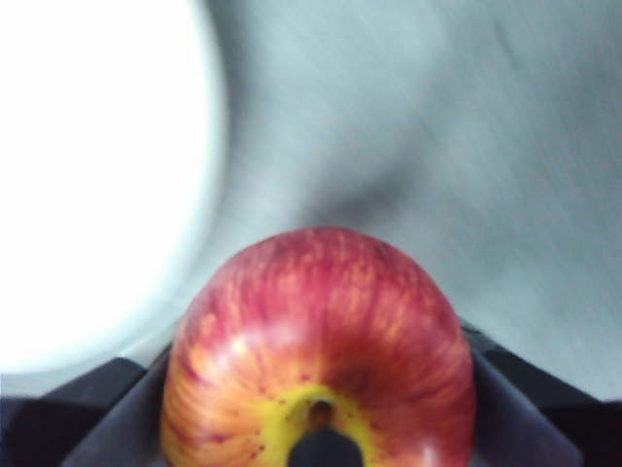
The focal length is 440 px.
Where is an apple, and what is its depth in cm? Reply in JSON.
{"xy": [323, 313], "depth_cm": 8.6}
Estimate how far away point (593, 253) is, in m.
0.169
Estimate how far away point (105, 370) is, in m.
0.094
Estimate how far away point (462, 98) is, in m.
0.165
